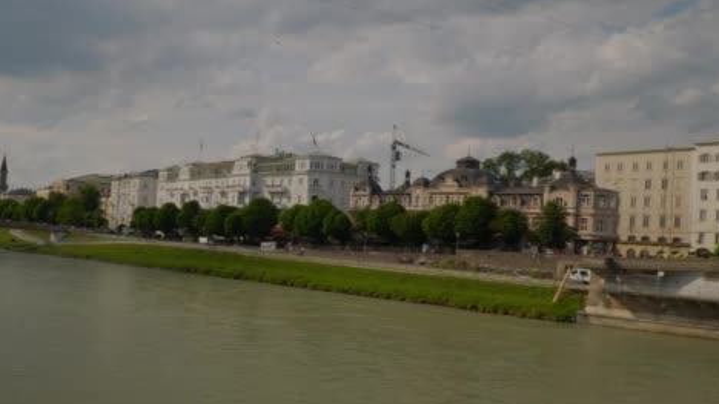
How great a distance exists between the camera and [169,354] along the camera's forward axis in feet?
81.2

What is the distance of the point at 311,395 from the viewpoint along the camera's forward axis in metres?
20.1

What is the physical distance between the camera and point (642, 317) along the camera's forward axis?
38.2 m

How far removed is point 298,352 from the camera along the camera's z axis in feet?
86.4

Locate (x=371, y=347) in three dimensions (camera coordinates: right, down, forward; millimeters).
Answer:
(449, 5767, 28159)

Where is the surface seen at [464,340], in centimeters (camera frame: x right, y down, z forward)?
(460, 606, 3141)

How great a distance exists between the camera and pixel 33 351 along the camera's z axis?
23946mm

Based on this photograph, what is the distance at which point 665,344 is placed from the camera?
33626 millimetres

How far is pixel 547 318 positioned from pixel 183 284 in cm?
2595

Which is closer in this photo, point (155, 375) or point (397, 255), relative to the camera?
point (155, 375)

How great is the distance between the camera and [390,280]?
2009 inches

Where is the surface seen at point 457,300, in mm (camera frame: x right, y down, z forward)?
(5972, 6043, 44009)

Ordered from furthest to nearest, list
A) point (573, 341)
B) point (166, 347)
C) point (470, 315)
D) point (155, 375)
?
1. point (470, 315)
2. point (573, 341)
3. point (166, 347)
4. point (155, 375)

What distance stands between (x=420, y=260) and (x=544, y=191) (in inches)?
1003

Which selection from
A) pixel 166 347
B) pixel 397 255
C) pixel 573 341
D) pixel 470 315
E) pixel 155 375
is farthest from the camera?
pixel 397 255

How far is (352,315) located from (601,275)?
47.0 feet

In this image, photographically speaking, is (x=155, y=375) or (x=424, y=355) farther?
(x=424, y=355)

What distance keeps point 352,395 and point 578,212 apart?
61.8 metres

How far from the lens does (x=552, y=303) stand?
41331 millimetres

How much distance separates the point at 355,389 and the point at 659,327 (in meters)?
22.6

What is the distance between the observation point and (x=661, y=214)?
81.0 metres

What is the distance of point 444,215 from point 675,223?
89.4 feet
